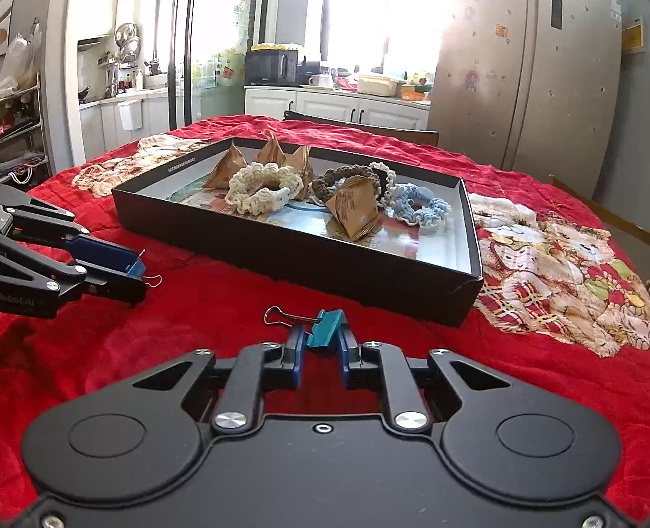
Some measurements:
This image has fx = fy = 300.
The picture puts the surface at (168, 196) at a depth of 30.3 cm.
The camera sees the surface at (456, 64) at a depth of 106.3 cm.
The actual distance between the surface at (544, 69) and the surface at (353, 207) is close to 138.2 cm.
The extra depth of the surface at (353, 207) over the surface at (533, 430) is 20.9 cm.
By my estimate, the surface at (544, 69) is 87.6 cm from the camera.
